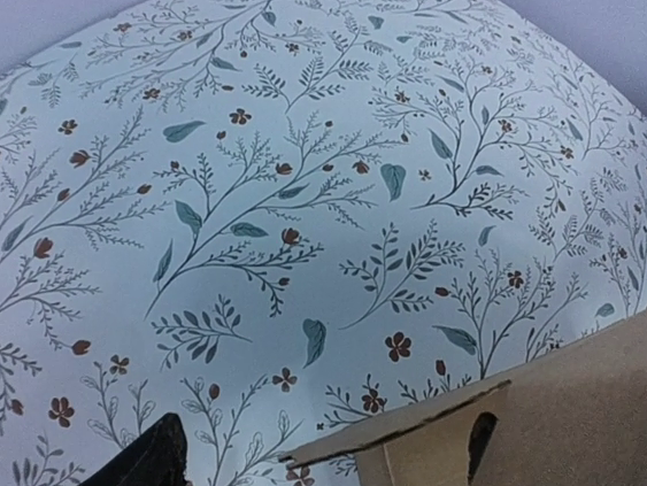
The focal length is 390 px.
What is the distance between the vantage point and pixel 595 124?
1.243 ft

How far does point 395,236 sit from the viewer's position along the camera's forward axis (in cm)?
25.6

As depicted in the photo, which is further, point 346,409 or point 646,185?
point 646,185

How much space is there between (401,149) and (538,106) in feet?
0.663

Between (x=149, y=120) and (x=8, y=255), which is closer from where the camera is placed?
(x=8, y=255)

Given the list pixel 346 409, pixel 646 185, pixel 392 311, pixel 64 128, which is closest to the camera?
pixel 346 409

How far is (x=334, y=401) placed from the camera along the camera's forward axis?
7.92 inches

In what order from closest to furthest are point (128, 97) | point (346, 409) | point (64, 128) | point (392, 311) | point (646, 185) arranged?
point (346, 409)
point (392, 311)
point (64, 128)
point (128, 97)
point (646, 185)

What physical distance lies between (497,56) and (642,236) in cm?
26.2

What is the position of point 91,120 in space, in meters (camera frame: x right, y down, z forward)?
(-0.185, -0.097, 0.264)

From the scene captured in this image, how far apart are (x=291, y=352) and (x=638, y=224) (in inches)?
14.29

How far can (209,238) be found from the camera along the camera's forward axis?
0.235m

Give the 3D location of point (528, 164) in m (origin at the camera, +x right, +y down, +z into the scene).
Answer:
(0.184, -0.070, 0.315)

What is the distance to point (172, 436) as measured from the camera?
8.9 cm

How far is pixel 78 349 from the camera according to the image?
0.189 m

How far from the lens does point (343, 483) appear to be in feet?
0.592

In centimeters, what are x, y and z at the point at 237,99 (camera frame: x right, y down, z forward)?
(-6.9, -11.4, 29.3)

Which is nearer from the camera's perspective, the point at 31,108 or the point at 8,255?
the point at 8,255

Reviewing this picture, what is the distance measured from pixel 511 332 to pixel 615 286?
0.424ft

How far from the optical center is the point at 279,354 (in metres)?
0.209

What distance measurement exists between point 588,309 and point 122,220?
1.127ft

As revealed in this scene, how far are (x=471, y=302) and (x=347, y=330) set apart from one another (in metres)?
0.086

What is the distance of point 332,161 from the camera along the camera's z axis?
0.278 metres
